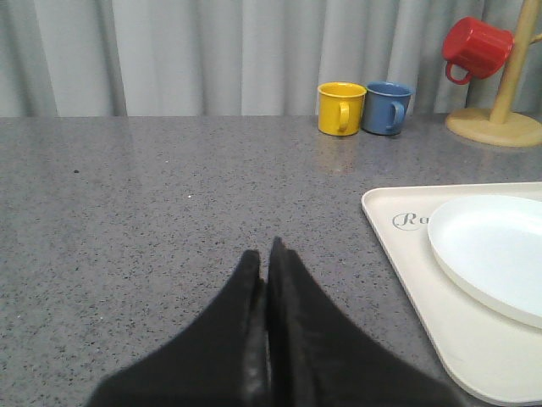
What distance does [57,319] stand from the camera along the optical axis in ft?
1.08

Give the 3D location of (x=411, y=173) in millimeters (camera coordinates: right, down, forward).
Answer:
(187, -15, 558)

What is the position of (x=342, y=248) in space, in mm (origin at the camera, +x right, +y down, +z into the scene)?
(70, 63, 411)

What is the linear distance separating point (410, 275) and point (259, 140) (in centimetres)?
34.5

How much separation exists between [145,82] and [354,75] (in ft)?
1.18

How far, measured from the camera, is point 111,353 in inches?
11.90

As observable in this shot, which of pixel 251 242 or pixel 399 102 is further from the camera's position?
pixel 399 102

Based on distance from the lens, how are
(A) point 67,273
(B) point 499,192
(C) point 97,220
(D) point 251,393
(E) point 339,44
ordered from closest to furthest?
(D) point 251,393 < (A) point 67,273 < (C) point 97,220 < (B) point 499,192 < (E) point 339,44

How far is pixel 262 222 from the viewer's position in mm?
449

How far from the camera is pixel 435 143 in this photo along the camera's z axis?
0.65 m

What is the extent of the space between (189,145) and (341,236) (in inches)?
11.84

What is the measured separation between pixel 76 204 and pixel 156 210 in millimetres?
93

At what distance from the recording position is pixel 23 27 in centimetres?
66.9

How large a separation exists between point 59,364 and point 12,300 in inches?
3.51

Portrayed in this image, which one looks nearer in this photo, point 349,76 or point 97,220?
point 97,220

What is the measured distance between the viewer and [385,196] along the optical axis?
493 millimetres

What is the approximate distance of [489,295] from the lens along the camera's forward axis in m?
0.33

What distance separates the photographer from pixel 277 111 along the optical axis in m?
0.75

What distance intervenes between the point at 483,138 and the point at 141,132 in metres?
0.54

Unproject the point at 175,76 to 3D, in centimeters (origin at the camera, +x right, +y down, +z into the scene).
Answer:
(-16.1, -18.1, 70.1)

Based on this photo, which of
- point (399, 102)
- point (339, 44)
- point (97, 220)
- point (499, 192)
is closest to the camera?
point (97, 220)

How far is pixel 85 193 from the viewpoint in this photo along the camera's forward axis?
19.57 inches

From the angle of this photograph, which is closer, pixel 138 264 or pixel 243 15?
pixel 138 264
